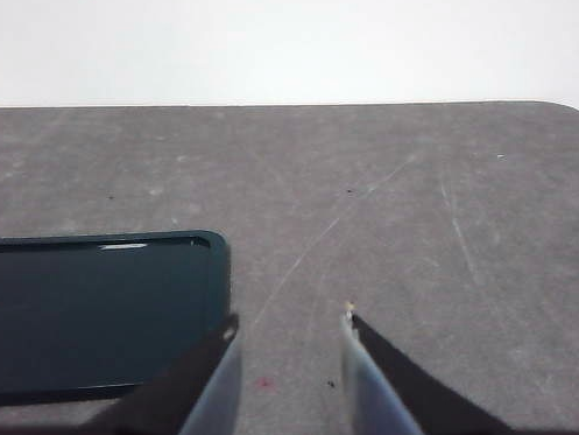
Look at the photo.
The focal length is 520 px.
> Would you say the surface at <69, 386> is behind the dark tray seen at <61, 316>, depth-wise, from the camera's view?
No
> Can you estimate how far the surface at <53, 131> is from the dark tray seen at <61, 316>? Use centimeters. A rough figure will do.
Approx. 37 cm
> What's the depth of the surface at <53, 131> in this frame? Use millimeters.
Approx. 639 mm
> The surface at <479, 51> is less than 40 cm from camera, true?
No
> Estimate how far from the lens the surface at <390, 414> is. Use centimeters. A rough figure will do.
Approx. 9 cm
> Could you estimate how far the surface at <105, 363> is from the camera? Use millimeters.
Approx. 302 mm
